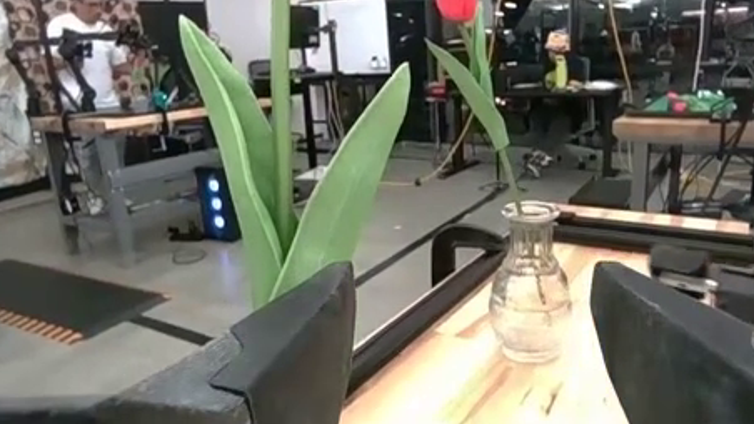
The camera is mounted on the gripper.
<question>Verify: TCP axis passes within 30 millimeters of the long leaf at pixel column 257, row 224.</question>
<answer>No.</answer>
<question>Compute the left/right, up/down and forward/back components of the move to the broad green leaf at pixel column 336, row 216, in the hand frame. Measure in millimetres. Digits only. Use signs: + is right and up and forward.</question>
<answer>(-30, 9, 18)</answer>
